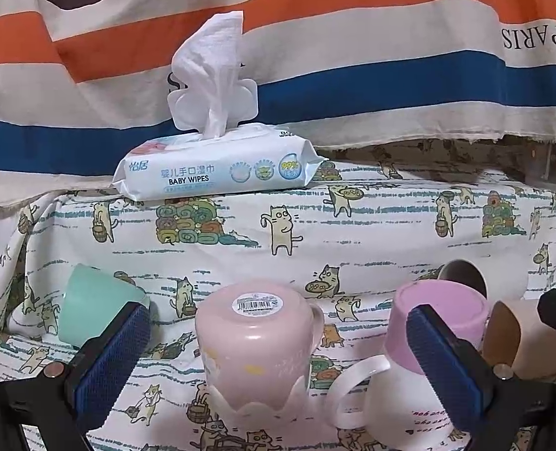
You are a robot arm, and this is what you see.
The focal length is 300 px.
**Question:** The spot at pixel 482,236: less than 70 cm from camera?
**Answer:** Yes

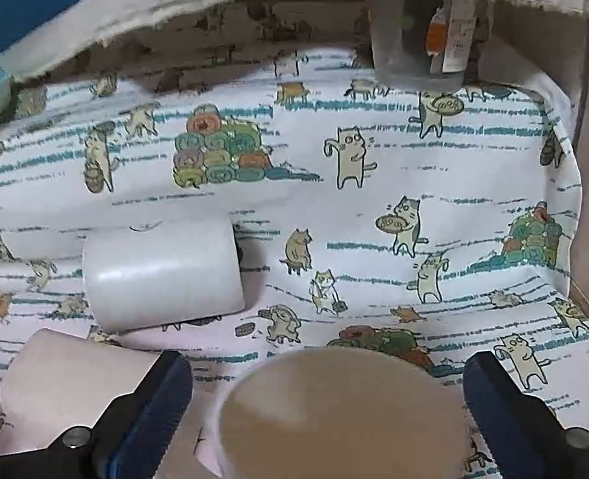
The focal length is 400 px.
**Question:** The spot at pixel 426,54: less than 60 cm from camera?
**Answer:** Yes

